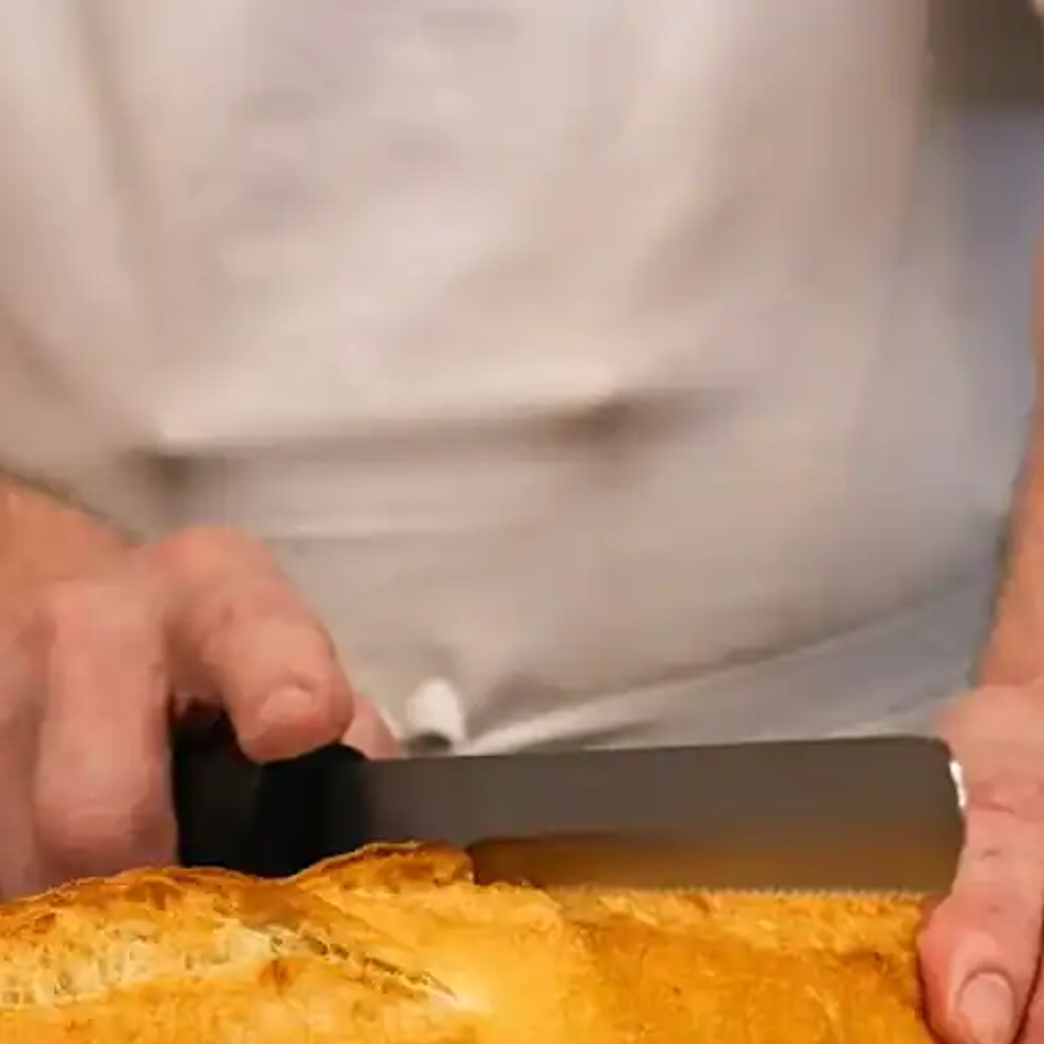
camera to the point at (69, 399) distance pls
Use meters. Return JSON.

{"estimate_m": 1.35}

Work out how far the serrated bread knife is from the camera's viewpoint. Use meters. Return JSON.

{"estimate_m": 1.05}

Can you tell how far the point at (809, 191) is from the camera, in meters? Return JSON.

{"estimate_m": 1.37}

Depth of the point at (460, 514) from the viewer, in meters? Return JSON.

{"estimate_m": 1.34}

